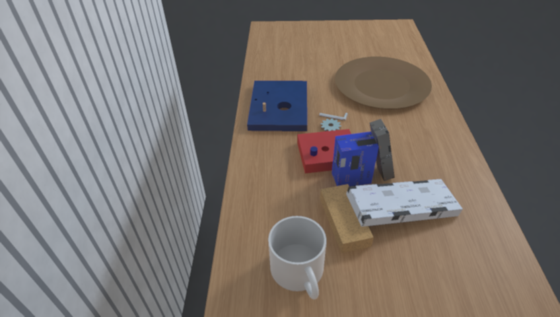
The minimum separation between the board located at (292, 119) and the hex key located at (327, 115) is 1.1 inches.
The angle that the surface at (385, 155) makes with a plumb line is 0°.
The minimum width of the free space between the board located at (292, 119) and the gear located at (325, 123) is 1.2 inches.
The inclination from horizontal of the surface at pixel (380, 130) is 15°.
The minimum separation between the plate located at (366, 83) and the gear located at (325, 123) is 3.3 inches.
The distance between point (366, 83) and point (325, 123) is 8.4 inches.
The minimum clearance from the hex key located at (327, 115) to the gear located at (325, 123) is 0.4 inches.
